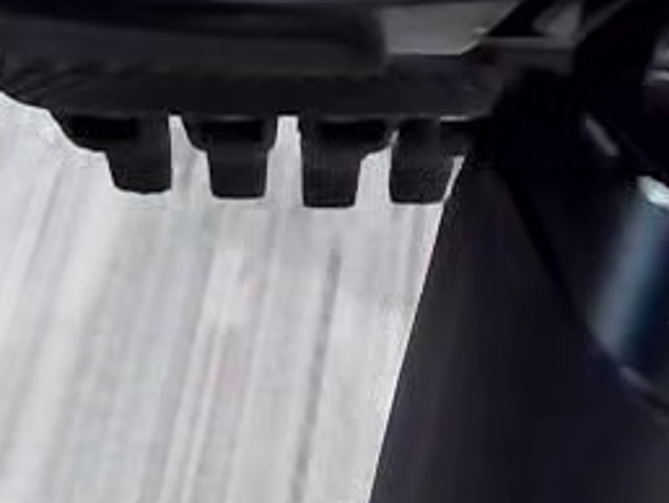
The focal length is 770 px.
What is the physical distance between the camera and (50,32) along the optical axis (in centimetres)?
6.1

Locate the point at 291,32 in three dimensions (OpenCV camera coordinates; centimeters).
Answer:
(-0.3, -1.7, 6.0)

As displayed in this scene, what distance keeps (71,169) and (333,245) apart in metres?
0.22

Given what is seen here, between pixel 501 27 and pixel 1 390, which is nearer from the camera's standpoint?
pixel 501 27

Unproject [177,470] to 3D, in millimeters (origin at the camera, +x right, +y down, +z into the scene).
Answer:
(-119, 166, 575)

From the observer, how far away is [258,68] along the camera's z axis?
66 millimetres

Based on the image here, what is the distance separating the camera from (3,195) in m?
0.58

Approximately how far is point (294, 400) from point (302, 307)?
7.6 centimetres

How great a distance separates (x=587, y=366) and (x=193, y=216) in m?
0.59

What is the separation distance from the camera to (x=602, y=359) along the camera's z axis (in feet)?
0.16

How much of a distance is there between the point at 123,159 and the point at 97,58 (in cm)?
5.2

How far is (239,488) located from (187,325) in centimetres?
13.1

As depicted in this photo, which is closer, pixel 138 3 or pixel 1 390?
pixel 138 3

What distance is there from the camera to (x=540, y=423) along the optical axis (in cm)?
5.2

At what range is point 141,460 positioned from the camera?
1.861 feet

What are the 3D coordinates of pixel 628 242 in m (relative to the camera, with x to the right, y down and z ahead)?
(0.018, -0.001, 0.049)

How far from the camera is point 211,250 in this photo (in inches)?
24.42

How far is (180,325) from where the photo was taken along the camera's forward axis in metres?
0.60

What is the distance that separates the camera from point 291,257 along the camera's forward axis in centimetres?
64.3
